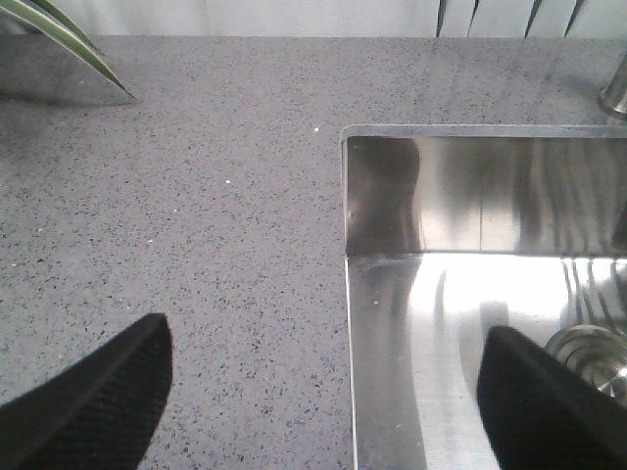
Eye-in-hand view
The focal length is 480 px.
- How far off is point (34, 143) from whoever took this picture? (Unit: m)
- 0.455 metres.
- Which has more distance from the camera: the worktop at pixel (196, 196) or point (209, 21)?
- Point (209, 21).
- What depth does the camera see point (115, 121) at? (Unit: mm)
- 477 millimetres.
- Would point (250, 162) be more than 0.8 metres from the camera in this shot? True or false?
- False.
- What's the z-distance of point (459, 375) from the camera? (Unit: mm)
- 319 millimetres.
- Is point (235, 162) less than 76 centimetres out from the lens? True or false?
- True.
